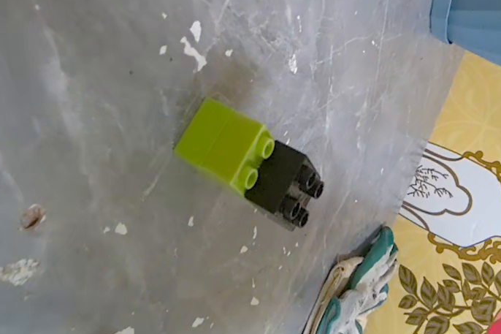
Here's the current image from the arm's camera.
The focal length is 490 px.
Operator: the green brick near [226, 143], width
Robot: 4.0 cm
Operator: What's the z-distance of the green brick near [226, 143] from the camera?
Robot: 23.7 cm
